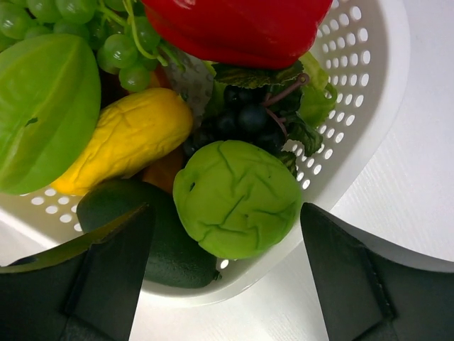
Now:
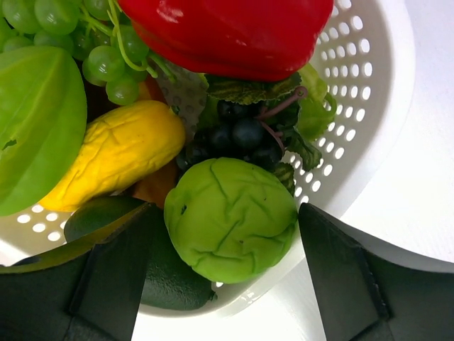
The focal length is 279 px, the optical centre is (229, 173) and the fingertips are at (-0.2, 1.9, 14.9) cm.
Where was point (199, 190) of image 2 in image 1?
[207, 168]
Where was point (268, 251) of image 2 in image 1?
[271, 227]
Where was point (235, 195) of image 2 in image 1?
[241, 171]
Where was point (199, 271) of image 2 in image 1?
[205, 245]
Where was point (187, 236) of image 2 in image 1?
[195, 209]
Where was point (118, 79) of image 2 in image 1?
[131, 66]
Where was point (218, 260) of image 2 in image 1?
[224, 233]
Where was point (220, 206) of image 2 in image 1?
[227, 182]
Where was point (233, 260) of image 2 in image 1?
[238, 233]
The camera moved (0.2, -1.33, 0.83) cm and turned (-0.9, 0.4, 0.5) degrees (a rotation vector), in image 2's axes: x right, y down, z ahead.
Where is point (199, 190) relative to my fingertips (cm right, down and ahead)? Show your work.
In image 1: (207, 168)
Lens distortion: small
With the camera's turn undone = (207, 168) rotated by (0.9, -0.4, -0.5) degrees = (205, 164)
Shift in y = 164 − 190 = -26 px
Pixels from centre = 164 − 173 = -9 px
Depth = (focal length × move down − pixels from centre × move ahead) / shift = (279 × (-1.33) − (-9) × 0.83) / (-26) = (-371.07 − (-7.47)) / (-26) = -363.6 / (-26) = 14.0 cm
Right of the camera = (x − centre x) × depth / focal length = (199 − 229) × 14.0 / 279 = -1.5 cm
Down from the camera = (y − centre y) × depth / focal length = (190 − 173) × 14.0 / 279 = 0.9 cm
From the fingertips = (right, down, depth) − fingertips = (-1.5, 0.9, 14.0) − (-0.2, 1.9, 14.9) = (-1.3, -1.0, -0.9) cm
Between the fingers? maybe
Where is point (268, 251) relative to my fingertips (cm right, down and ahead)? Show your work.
In image 1: (271, 227)
Lens distortion: small
With the camera's turn undone = (271, 227) rotated by (0.9, -0.4, -0.5) degrees = (269, 222)
Shift in y = 222 − 251 = -29 px
Pixels from centre = 222 − 173 = 49 px
Depth = (focal length × move down − pixels from centre × move ahead) / shift = (279 × (-1.33) − 49 × 0.83) / (-29) = (-371.07 − 40.67) / (-29) = -411.74 / (-29) = 14.2 cm
Right of the camera = (x − centre x) × depth / focal length = (268 − 229) × 14.2 / 279 = 2.0 cm
Down from the camera = (y − centre y) × depth / focal length = (251 − 173) × 14.2 / 279 = 4.0 cm
From the fingertips = (right, down, depth) − fingertips = (2.0, 4.0, 14.2) − (-0.2, 1.9, 14.9) = (2.2, 2.1, -0.7) cm
Between the fingers? maybe
